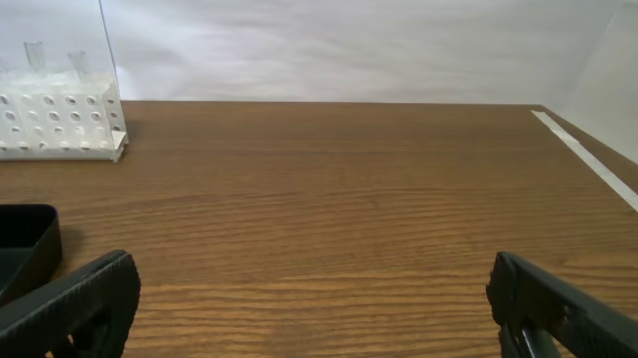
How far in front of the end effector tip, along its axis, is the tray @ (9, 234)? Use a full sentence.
Along the tool axis, the tray @ (9, 234) sits beyond the tool tip by 13.5 cm.
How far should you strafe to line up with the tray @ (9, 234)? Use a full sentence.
Compared with the fingertips, the tray @ (9, 234) sits off to the side by 26.8 cm left.
